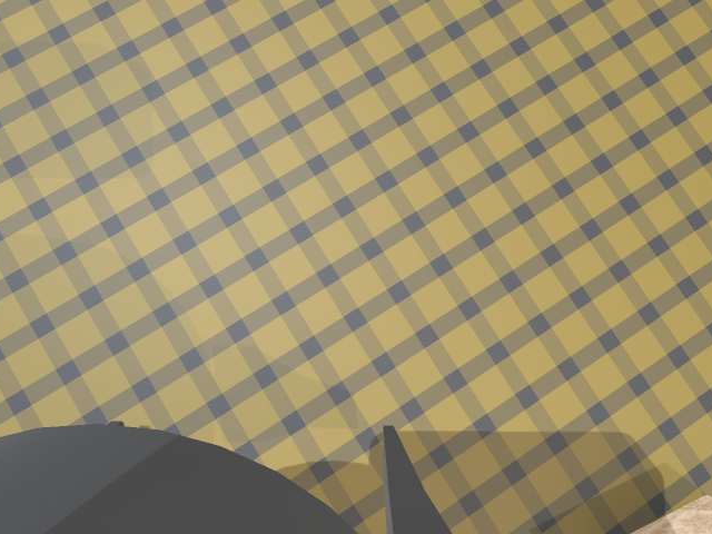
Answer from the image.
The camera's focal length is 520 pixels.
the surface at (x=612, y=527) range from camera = 15cm.
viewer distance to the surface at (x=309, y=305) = 15cm.
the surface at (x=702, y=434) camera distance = 15cm.
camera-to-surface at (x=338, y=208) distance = 16cm.
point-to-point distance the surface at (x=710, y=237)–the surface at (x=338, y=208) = 12cm.
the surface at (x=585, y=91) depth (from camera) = 17cm.
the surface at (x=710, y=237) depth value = 16cm.
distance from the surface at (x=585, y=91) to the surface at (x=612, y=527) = 13cm.
